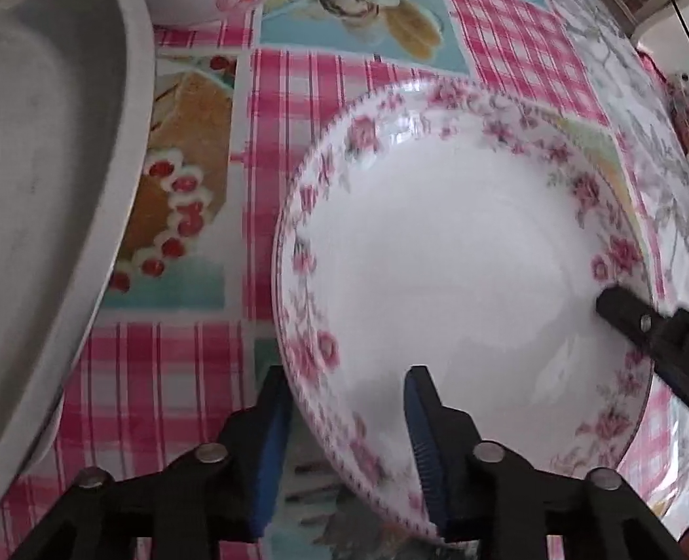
Distance of the point at x=24, y=280 from the lens? Answer: 0.087 m
Distance of the point at x=230, y=352 from the lens? Answer: 0.126 m
Distance of the point at x=657, y=79 from the lens? Answer: 0.319 m
Distance of the point at x=144, y=497 from the lens? Answer: 0.065 m
Distance of the point at x=177, y=298 from the lens? Answer: 0.126 m
Distance of the point at x=581, y=454 from the lens? Answer: 0.133 m
